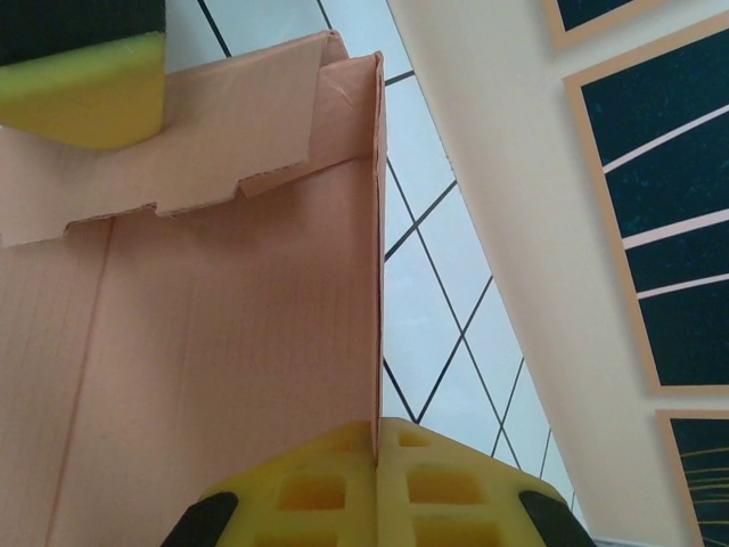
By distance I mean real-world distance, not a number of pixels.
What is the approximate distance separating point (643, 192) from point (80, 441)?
16.50 inches

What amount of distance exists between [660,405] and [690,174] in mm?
244

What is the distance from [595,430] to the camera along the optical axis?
0.510 m

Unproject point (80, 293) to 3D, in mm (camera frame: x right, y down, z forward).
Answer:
(-94, 5, 148)

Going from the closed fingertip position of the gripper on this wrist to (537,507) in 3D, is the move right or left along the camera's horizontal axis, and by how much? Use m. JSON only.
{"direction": "right", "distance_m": 0.021}

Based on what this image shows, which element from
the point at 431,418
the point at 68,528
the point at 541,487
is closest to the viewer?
the point at 541,487

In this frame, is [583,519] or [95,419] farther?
[583,519]

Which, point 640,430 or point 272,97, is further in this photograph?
point 640,430

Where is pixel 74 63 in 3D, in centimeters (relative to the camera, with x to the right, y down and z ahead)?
(-4.5, -3.3, 6.9)

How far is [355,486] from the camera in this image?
2.57 inches

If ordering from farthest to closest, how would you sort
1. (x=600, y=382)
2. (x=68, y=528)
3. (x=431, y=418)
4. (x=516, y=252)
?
(x=600, y=382), (x=516, y=252), (x=431, y=418), (x=68, y=528)

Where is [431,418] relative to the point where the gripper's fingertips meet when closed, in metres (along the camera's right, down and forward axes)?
(0.044, 0.062, 0.215)

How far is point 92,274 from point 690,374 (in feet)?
1.659

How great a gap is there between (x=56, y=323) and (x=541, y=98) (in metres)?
0.377

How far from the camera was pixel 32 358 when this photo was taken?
0.138 meters

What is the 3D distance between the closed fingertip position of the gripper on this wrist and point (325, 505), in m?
0.024

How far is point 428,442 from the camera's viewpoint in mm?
78

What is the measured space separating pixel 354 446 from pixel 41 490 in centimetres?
11.6

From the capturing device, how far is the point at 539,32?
35.3cm

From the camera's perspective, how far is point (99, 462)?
0.457 feet

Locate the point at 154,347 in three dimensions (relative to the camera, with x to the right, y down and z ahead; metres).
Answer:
(-0.068, 0.022, 0.145)

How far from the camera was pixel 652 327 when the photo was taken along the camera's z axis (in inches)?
16.83

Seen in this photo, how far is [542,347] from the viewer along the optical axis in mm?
484

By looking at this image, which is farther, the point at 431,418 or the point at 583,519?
the point at 583,519

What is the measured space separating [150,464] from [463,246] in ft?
1.025

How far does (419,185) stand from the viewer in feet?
1.154

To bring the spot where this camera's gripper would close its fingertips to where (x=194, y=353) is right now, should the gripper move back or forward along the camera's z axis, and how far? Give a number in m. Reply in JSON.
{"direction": "forward", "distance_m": 0.050}
